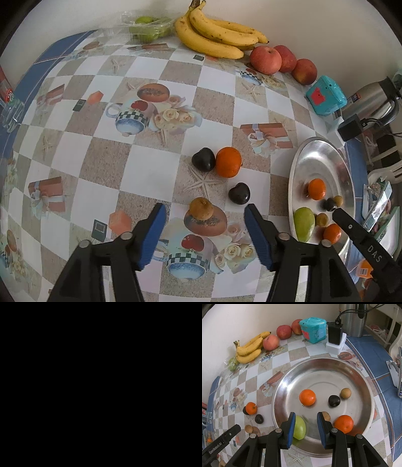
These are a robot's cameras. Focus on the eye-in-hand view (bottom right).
Comparing the dark plum seen at (334, 401) with the black adapter seen at (335, 333), the nearer to the camera is the dark plum.
Weighing the green fruit seen at (300, 428) against the teal box seen at (312, 330) for camera distance, the nearer is the green fruit.
The estimated distance from the steel plate seen at (281, 393) to the teal box seen at (312, 330) is 223 mm.
The depth of point (366, 334) is 278 mm.
The steel plate seen at (281, 393) sits 205 mm from the camera.
From the lens, point (252, 363) is about 331 mm away.
